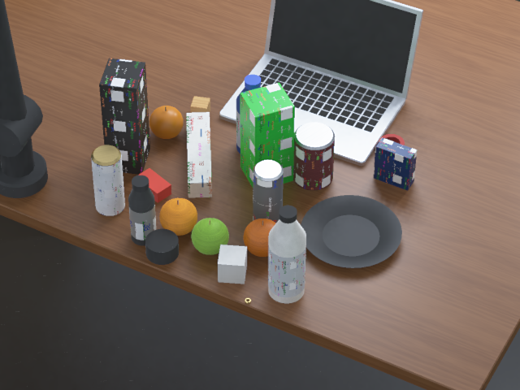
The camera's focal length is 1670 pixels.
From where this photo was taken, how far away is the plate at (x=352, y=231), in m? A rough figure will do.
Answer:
Around 3.0 m
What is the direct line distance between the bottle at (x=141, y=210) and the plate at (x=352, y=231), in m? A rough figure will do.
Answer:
Around 0.4 m
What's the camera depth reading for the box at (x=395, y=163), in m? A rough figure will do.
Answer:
Around 3.0 m
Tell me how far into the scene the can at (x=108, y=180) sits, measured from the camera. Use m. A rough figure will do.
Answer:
Around 2.9 m
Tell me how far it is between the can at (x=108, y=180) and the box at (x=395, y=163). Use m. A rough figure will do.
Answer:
Around 0.5 m
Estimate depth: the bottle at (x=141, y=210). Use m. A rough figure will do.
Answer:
Around 2.9 m
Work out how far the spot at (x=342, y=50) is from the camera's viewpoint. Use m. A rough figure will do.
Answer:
Around 3.2 m
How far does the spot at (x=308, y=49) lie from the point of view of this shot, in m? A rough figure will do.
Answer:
Around 3.3 m
